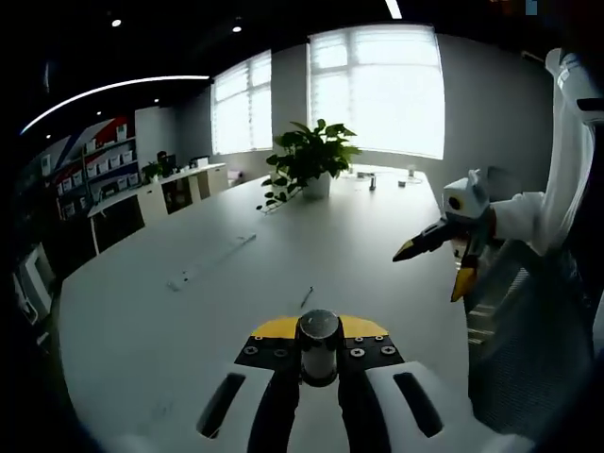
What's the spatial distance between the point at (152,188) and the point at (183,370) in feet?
about 9.1ft
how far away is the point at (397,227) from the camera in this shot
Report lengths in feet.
about 2.0ft
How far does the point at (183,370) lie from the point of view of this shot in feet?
about 0.6ft
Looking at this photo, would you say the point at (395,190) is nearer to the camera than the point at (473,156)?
yes
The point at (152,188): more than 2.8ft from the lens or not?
yes
